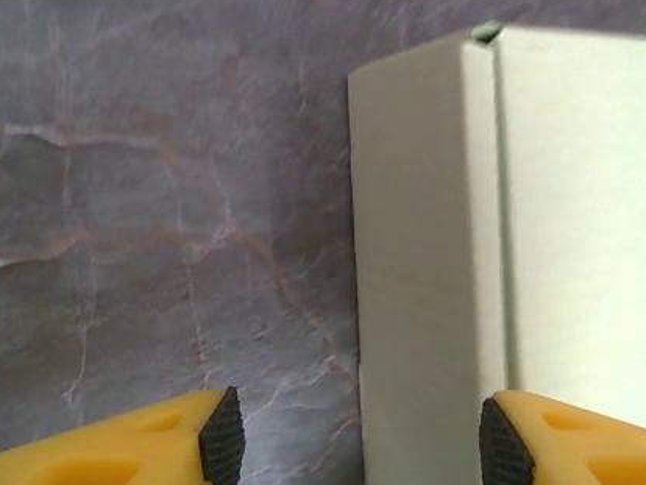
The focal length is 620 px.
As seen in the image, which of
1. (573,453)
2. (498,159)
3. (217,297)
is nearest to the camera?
(573,453)

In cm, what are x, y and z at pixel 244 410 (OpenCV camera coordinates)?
(-1.5, 3.3, 12.4)

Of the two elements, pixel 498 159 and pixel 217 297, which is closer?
pixel 498 159

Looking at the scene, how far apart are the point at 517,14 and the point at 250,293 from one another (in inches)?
3.74

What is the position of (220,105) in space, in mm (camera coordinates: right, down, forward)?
(-19, -26, 116)

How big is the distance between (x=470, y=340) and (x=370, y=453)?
4.8cm

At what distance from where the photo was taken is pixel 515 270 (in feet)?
0.325

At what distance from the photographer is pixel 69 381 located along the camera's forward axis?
10.9 centimetres

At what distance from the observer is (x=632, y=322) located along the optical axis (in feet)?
0.372

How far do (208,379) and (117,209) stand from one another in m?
0.036

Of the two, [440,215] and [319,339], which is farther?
[319,339]

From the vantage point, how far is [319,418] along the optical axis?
0.132 metres

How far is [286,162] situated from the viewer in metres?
0.123

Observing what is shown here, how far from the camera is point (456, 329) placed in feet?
0.341

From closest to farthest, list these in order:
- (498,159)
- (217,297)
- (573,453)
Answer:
(573,453)
(498,159)
(217,297)

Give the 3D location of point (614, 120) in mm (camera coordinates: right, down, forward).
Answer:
(53, -22, 107)

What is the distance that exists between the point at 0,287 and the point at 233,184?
43mm

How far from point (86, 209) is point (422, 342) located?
6.4 cm

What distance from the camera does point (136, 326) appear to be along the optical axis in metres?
0.113

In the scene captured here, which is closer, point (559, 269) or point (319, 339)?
point (559, 269)

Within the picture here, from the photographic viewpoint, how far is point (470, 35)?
9.4 centimetres

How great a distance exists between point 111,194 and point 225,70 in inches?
1.22

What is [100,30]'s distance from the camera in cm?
10.5
